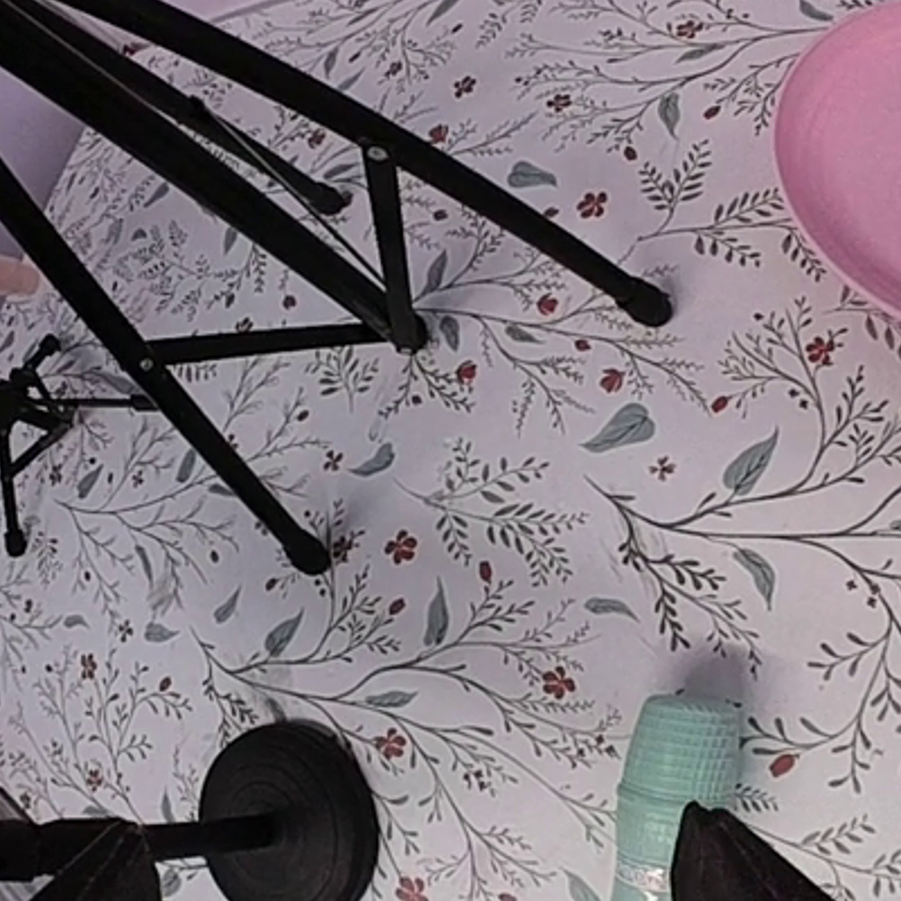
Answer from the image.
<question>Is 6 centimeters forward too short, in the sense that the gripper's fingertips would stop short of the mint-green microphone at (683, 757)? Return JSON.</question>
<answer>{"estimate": true}</answer>
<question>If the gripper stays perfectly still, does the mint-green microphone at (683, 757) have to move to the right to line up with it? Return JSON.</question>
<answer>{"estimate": false}</answer>
